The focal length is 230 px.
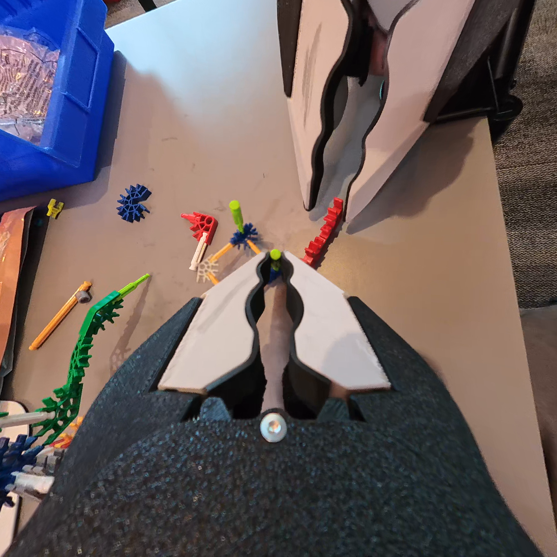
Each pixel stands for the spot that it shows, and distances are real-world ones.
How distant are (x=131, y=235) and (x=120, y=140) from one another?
0.116 m

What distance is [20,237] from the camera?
241 millimetres

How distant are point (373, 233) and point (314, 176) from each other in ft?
0.189

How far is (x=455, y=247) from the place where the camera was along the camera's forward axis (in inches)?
5.84

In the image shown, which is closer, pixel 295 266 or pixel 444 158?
pixel 295 266

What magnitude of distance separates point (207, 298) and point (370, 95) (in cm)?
20.3

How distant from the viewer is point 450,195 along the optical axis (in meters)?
0.155

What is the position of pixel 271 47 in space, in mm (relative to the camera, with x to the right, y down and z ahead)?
(-6, -218, 221)

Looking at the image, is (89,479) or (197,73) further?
(197,73)

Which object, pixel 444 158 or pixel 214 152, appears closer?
pixel 444 158

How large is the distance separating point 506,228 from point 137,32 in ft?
3.404

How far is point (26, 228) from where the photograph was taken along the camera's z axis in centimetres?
24.5

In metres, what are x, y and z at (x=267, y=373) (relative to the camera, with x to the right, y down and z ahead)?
(-0.007, 0.067, 0.165)

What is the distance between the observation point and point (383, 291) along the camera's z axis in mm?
155

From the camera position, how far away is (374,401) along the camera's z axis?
0.060 meters

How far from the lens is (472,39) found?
8.7 centimetres

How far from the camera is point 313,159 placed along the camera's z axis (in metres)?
0.138

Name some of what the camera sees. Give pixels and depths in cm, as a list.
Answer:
- blue bin (60, 120): 20.8 cm
